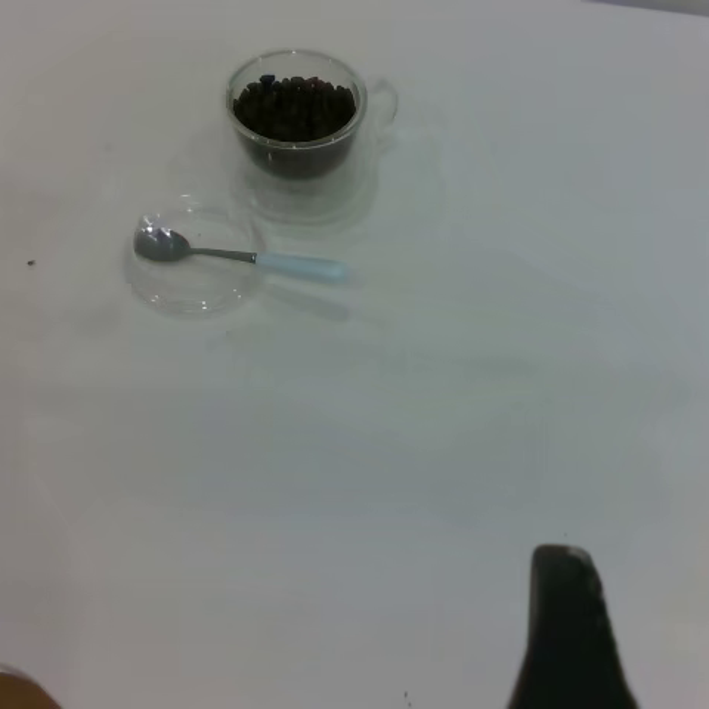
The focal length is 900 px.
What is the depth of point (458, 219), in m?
0.600
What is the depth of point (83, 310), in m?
0.544
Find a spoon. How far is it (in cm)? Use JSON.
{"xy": [164, 244], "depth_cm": 56.7}
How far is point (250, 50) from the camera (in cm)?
67.5
